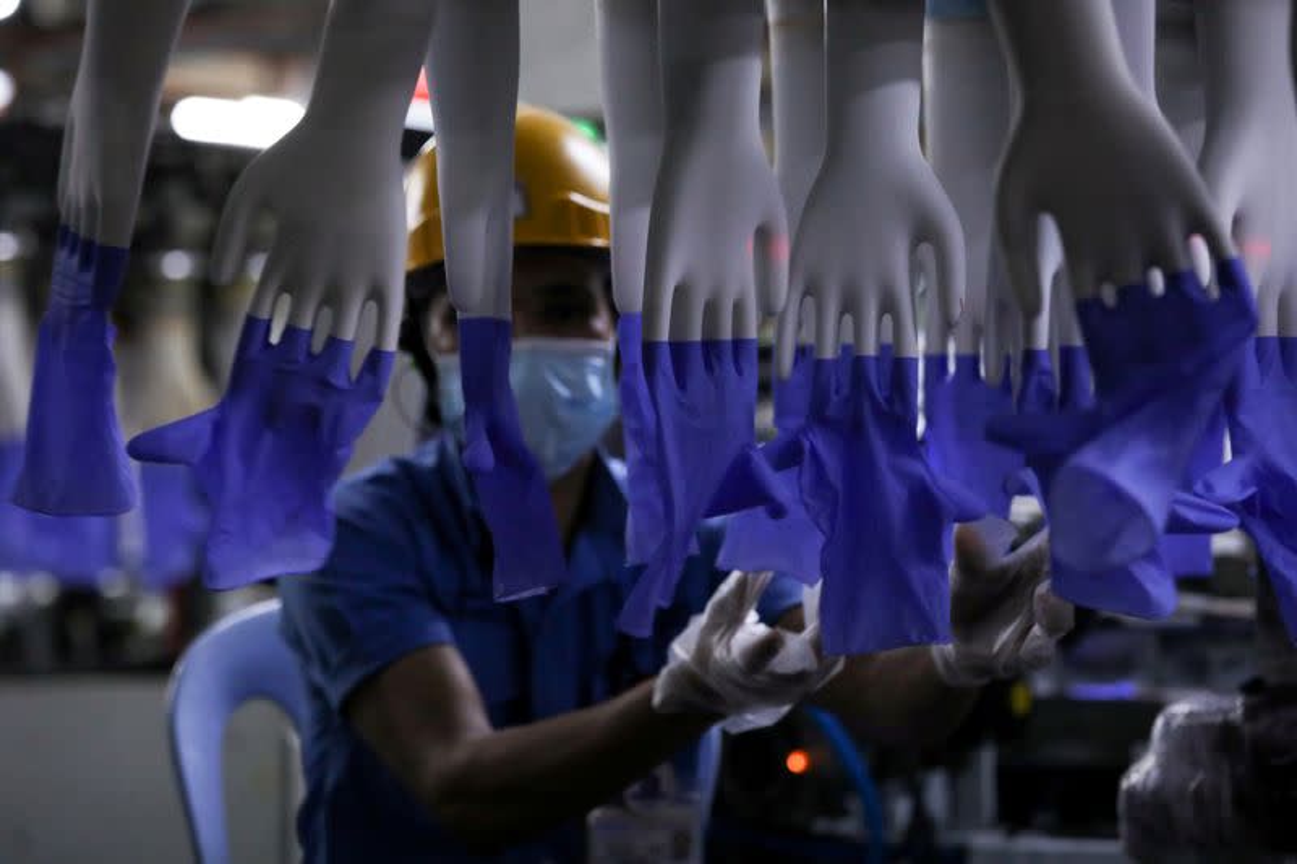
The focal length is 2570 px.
**Question:** Please tell me the depth of the white latex glove on hand near <743, 660> as seen from the camera. Measure in feet. Round it. Answer in JSON.
**Answer:** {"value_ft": 7}

**Question:** Please tell me the depth of the blue face mask as seen from the camera. Measure in feet. Round it. Answer in JSON.
**Answer:** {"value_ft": 9}

**Question:** Please tell me the depth of the yellow hard hat as seen from the camera. Measure in feet. Round it. Answer in JSON.
**Answer:** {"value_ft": 9}

**Question:** Please tell me the depth of the worker as seen from the camera. Measure in feet. Round it. Answer in JSON.
**Answer:** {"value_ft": 9}

